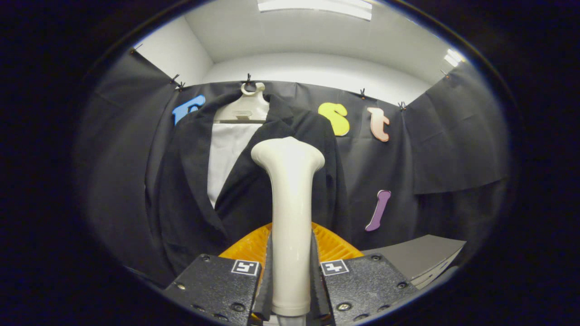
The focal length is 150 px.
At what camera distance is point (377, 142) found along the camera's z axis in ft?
2.561

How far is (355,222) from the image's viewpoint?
691mm

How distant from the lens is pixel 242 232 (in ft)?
0.669

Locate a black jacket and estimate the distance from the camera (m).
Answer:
(190, 181), 0.198 m

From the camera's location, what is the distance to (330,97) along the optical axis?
829 mm

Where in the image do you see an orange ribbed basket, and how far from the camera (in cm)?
[333, 246], 8.9 cm

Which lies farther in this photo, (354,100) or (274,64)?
(274,64)

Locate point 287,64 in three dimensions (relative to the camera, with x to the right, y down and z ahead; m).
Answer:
(-0.058, -1.080, 1.047)

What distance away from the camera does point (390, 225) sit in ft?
2.330

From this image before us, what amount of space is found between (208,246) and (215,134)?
0.255 metres

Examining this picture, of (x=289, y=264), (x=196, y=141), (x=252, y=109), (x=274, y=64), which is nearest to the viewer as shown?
(x=289, y=264)

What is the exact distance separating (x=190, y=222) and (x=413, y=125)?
4.087ft

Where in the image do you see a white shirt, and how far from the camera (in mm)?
(226, 153), 258 mm

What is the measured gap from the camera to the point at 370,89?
87.9 cm

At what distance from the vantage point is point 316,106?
0.798m

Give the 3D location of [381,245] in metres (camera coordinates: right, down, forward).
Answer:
(0.577, 0.607, 0.689)

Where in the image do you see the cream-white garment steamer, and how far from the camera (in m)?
[290, 217], 0.113 m

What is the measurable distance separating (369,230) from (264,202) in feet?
2.566

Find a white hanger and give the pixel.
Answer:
(246,106)

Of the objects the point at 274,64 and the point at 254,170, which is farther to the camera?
the point at 274,64

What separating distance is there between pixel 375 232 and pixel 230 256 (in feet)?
3.102

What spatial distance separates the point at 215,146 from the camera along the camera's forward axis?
26.0 cm
